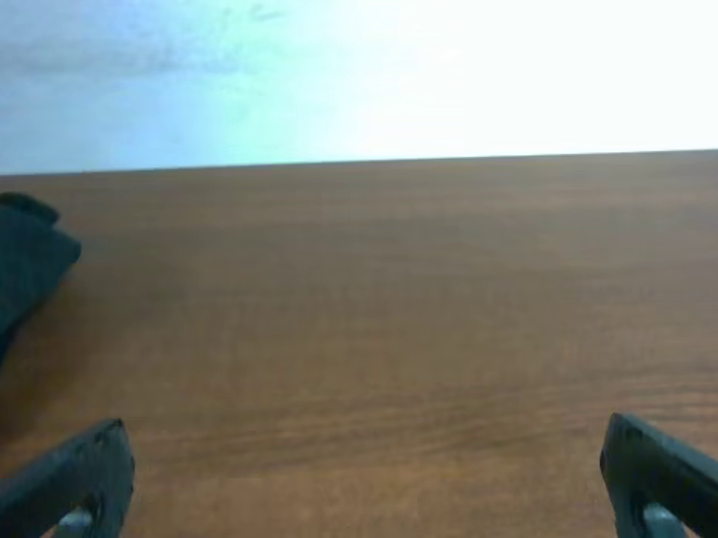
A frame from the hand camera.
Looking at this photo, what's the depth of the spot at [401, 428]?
Around 0.289 metres.
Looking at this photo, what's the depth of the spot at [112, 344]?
Around 0.355 metres.
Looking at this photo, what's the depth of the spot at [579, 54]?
Around 0.562 metres.
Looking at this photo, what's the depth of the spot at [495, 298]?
Around 0.390 metres.
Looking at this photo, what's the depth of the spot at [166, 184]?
Around 0.572 metres.
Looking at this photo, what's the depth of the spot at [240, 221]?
Around 0.499 metres.
